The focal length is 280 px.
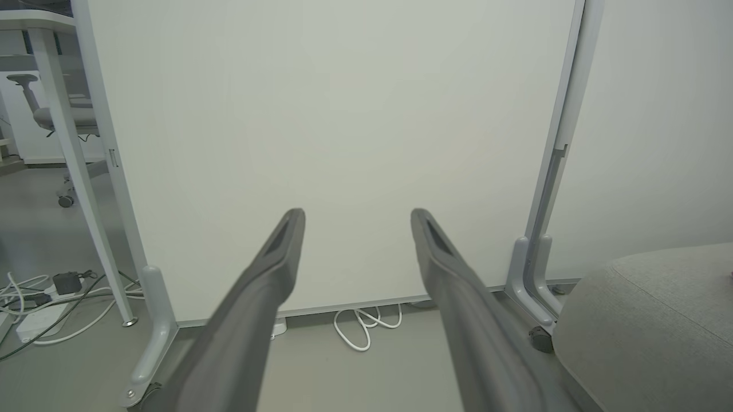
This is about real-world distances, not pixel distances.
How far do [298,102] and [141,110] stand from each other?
295 mm

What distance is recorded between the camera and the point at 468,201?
0.71 metres

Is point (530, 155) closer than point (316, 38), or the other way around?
point (316, 38)

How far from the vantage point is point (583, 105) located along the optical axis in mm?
672

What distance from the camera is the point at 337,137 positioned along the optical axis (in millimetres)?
598

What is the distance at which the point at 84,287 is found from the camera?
88.3 cm

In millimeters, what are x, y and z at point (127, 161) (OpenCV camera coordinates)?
(-477, -72, 540)

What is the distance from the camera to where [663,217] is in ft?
2.78

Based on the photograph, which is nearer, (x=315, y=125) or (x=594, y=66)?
(x=315, y=125)

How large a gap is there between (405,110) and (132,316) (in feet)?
3.09

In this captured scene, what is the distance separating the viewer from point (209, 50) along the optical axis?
0.50 m

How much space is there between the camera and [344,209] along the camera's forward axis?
65.7 centimetres

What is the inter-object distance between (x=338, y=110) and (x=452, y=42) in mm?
275

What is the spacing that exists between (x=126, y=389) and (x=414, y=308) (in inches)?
27.81

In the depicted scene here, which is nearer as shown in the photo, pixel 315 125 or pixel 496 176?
pixel 315 125

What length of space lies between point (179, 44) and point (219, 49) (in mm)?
69

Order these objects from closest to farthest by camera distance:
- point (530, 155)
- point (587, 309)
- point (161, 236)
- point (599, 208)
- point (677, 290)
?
point (677, 290) < point (587, 309) < point (161, 236) < point (530, 155) < point (599, 208)

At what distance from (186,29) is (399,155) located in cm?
47.2

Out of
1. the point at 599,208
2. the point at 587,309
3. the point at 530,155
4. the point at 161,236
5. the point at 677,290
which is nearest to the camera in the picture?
the point at 677,290

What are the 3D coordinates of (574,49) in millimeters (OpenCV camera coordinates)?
(477, -342, 625)

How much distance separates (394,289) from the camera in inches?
30.17

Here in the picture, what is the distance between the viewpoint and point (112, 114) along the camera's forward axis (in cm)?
50.7

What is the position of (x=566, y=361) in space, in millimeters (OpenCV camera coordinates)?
(389, 322, 529)
